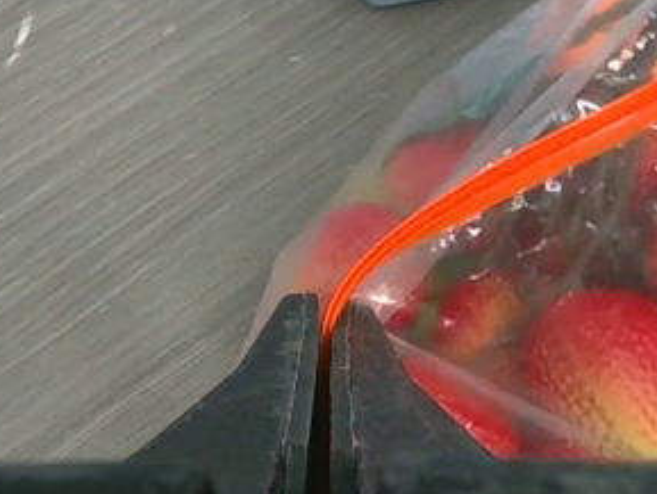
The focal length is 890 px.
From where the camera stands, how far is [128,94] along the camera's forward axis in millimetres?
362

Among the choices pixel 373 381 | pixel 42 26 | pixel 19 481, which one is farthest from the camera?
pixel 42 26

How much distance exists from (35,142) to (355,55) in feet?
0.45

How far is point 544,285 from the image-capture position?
0.20 meters

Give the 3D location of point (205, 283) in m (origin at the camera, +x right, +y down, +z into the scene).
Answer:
(-0.047, 0.014, 0.346)

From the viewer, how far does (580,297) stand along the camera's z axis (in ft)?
0.64

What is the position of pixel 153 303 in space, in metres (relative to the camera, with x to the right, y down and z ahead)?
(-0.067, 0.022, 0.342)

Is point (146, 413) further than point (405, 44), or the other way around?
point (405, 44)

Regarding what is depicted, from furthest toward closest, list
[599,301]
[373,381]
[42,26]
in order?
[42,26]
[599,301]
[373,381]

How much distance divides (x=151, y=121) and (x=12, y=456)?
5.43 inches

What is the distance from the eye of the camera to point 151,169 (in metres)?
0.35

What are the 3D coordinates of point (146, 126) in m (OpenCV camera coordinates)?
(-0.073, -0.049, 0.359)

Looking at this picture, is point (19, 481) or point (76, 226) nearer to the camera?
point (19, 481)

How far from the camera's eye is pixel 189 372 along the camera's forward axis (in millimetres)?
337

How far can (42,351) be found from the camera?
335mm

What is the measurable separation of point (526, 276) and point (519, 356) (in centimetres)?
1.7

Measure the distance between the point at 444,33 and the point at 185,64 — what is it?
111 mm

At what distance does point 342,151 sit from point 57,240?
0.386 feet

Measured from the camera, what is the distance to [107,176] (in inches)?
13.89

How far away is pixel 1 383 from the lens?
1.084 ft

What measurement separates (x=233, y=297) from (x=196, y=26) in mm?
116

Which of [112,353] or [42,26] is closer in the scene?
[112,353]

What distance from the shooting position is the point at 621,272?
196 millimetres
